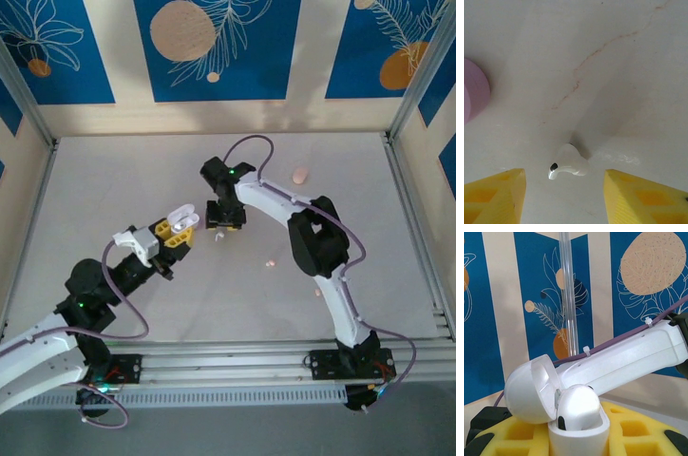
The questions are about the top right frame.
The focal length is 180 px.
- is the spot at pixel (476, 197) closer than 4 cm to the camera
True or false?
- false
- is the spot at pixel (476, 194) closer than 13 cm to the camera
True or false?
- true
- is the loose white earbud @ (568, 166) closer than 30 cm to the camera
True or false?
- true
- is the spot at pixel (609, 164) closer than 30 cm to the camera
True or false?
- true
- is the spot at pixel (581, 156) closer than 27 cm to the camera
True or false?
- true
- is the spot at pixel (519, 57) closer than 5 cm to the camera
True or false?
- false
